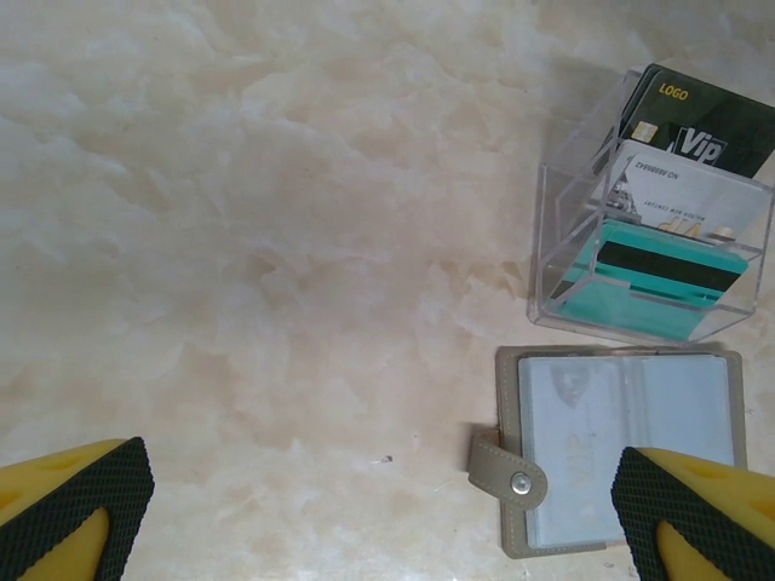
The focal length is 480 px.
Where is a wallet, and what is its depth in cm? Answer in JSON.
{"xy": [574, 404], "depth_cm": 25.0}
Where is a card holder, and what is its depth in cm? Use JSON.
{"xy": [499, 469], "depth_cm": 22.2}
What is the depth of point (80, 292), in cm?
20.4
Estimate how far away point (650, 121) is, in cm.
23.0
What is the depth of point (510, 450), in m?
0.241
